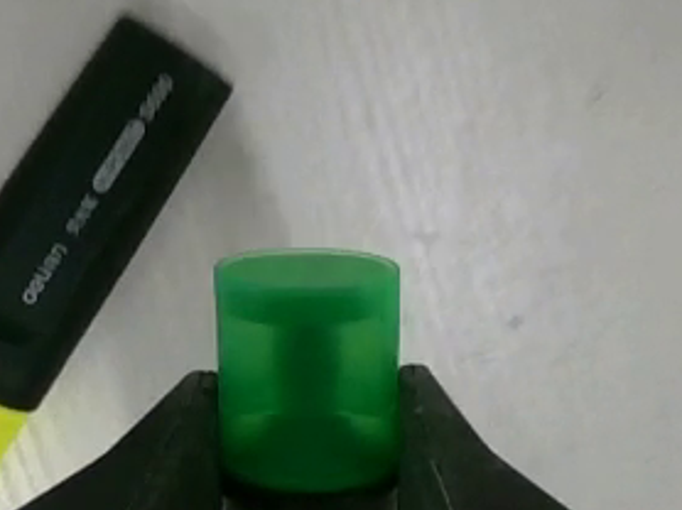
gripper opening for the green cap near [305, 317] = 2.4cm
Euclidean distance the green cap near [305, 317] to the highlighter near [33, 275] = 6.9cm
